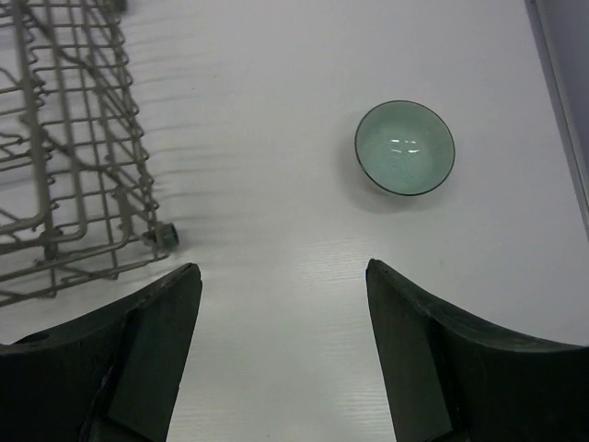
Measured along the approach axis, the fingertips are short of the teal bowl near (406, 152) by 10 inches.
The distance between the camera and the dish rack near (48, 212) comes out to 7 inches.
